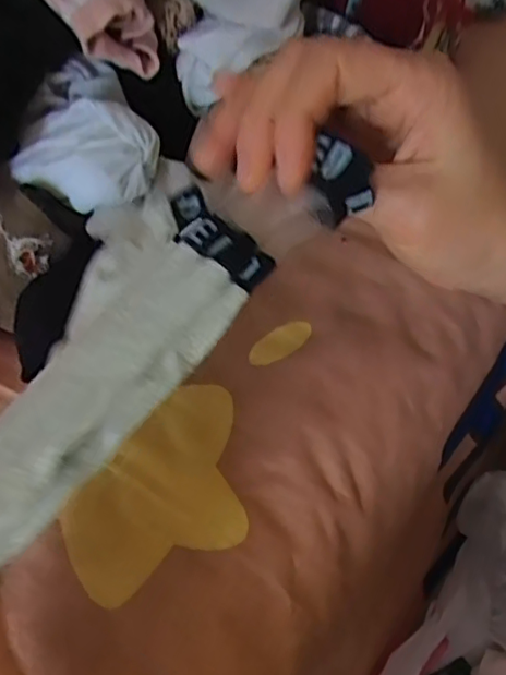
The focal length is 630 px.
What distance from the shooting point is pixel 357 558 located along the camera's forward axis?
0.29 m

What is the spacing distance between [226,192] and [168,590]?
0.16 metres

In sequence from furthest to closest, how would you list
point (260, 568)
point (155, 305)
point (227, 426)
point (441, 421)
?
point (441, 421), point (227, 426), point (260, 568), point (155, 305)

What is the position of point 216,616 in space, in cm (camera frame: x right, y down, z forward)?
(-1.5, 11.6, 25.1)

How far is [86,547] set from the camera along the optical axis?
0.27 m

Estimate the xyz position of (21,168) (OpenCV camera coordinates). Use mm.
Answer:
(-114, -82, 358)

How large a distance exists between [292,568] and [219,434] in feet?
0.23

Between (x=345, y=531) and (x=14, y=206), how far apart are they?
225 mm

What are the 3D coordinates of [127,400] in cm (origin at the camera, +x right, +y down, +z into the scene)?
(-3.9, 2.1, 20.5)

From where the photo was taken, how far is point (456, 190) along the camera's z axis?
0.774ft

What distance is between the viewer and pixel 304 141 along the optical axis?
22.5 centimetres

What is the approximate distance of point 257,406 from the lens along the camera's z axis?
0.988 feet

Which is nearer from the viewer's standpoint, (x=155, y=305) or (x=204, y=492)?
(x=155, y=305)

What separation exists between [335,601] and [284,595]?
1.36 inches

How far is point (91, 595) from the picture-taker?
25.4 centimetres

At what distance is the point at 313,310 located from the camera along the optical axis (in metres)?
0.34

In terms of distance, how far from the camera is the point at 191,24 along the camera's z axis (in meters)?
0.38

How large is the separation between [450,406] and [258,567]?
14.0 cm

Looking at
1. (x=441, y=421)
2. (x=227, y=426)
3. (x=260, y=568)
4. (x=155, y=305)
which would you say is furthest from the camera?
(x=441, y=421)

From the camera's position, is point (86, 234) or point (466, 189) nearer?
point (466, 189)

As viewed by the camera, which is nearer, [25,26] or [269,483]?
[269,483]

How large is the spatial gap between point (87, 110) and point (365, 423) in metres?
0.21

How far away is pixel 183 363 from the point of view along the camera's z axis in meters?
0.21
